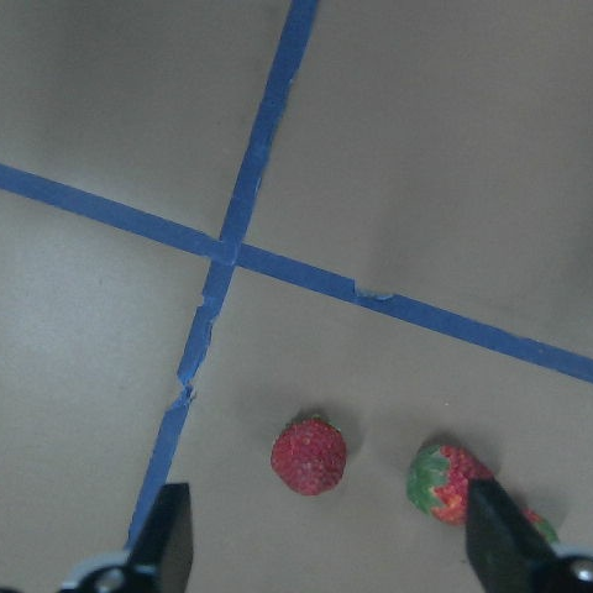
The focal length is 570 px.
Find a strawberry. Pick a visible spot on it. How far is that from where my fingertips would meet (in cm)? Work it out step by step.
Where the fingertips would meet: at (327, 504), depth: about 16.0 cm
Strawberry: at (310, 451), depth: about 23.0 cm
Forward = object depth - fingertip depth = 23.0 - 16.0 = 7.0 cm
Right of the fingertips: about -0.1 cm
Down from the fingertips: about 0.3 cm
Total distance = sqrt(forward^2 + right^2 + down^2) = sqrt(7.0^2 + (-0.1)^2 + 0.3^2) = 7.0 cm
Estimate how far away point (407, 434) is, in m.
0.254
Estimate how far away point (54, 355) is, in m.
0.248
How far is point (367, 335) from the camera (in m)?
0.241
